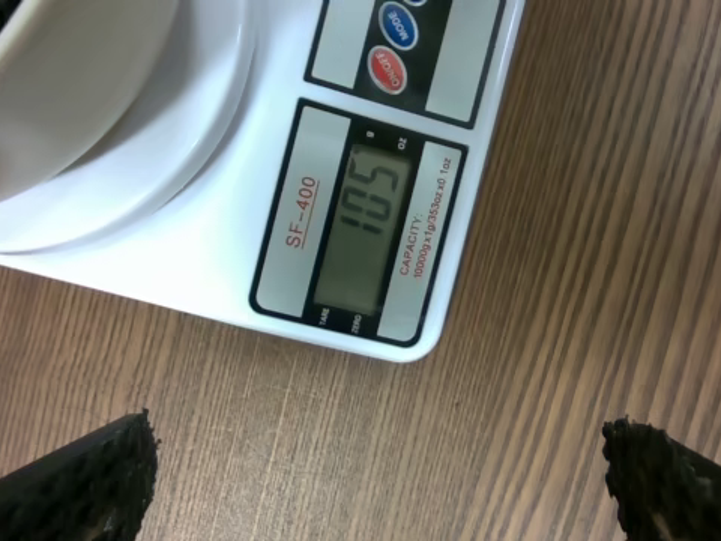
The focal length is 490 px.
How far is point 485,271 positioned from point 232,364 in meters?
0.10

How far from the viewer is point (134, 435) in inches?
3.60

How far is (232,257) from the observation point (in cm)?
15.4

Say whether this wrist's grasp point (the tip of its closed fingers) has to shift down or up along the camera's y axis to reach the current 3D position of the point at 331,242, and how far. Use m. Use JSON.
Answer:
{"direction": "up", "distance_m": 0.043}

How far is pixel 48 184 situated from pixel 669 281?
0.663ft

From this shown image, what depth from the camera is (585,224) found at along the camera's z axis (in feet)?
0.55

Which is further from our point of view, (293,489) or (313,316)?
(293,489)

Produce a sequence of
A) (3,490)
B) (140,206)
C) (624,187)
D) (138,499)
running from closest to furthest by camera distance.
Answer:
(3,490) → (138,499) → (140,206) → (624,187)

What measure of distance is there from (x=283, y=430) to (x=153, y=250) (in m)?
0.08

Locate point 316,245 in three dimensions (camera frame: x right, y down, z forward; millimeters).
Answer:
(-14, -8, 154)

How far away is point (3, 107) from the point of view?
3.13 inches

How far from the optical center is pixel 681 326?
16.6 cm

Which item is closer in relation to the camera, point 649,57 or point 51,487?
point 51,487

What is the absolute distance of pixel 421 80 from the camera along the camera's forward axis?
153mm

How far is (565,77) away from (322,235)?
0.10 metres

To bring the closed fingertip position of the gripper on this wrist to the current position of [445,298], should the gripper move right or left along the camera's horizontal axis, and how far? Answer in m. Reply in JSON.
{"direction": "right", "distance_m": 0.022}

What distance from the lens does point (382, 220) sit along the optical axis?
0.15 metres

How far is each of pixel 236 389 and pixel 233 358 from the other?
1.1 cm

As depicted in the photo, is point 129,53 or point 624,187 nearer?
point 129,53

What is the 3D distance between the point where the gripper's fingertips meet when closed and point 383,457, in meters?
0.09

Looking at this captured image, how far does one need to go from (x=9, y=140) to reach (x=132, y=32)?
0.03 meters

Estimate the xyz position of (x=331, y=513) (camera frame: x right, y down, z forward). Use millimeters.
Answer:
(-10, 88, 177)

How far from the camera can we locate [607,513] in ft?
0.56

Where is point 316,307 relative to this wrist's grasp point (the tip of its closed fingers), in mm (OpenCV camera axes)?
(-19, -22, 60)

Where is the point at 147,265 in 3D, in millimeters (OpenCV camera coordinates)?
(-65, -2, 154)

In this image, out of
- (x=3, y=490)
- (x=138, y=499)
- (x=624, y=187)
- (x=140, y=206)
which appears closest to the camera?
(x=3, y=490)

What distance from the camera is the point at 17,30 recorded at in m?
0.07
